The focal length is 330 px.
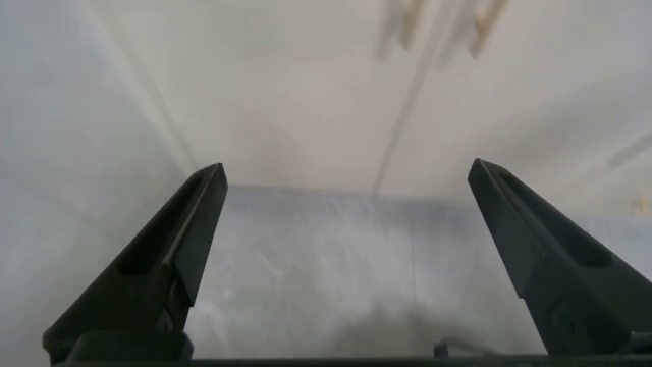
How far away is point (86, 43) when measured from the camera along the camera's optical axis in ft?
1.318

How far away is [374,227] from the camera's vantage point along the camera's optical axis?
34.10 inches

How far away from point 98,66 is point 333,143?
0.361 metres

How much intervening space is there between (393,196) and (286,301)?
0.353 metres

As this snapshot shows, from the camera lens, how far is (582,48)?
39.8 centimetres

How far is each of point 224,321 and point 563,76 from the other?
781 mm

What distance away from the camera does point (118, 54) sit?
431mm

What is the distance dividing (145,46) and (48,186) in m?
0.203

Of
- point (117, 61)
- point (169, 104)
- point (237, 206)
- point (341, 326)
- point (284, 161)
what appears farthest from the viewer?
point (237, 206)

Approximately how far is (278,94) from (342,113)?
0.343 ft

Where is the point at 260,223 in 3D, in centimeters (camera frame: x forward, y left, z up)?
(85.1, 16.3, -9.5)

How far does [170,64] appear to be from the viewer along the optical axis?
0.443 meters

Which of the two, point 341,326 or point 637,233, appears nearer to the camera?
point 341,326

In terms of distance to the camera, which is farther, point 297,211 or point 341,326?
point 297,211

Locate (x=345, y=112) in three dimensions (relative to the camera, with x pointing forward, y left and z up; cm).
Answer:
(51.9, -3.5, 11.6)

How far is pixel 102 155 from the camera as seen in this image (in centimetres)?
45.8

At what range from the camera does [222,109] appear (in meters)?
0.519

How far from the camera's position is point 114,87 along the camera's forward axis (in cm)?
46.0

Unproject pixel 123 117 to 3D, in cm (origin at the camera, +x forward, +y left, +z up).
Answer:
(49.0, 29.8, 10.3)

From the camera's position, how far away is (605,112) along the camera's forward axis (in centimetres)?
49.8

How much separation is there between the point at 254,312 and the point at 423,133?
546 millimetres

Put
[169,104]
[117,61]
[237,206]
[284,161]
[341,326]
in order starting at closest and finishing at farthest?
[117,61], [169,104], [284,161], [341,326], [237,206]

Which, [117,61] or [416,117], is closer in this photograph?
[117,61]
